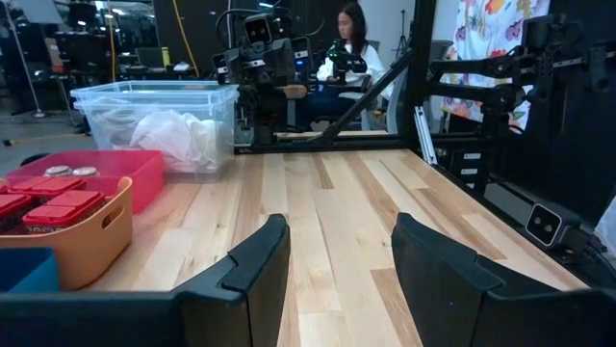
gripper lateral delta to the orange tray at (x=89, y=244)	Left 243 mm
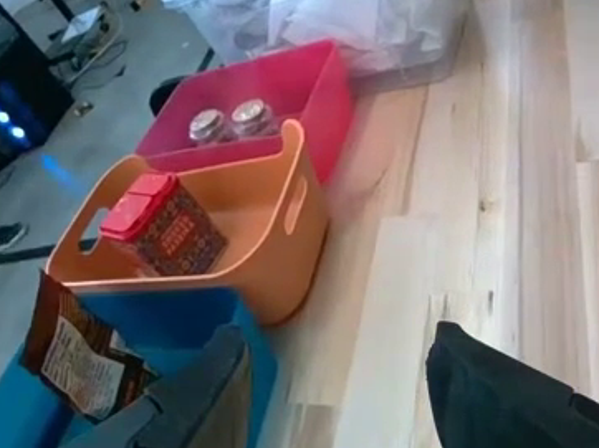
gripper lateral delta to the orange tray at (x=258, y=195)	Left 36 mm
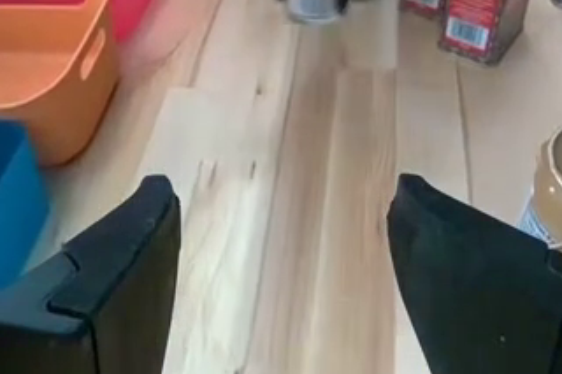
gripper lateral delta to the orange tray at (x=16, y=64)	Left 198 mm
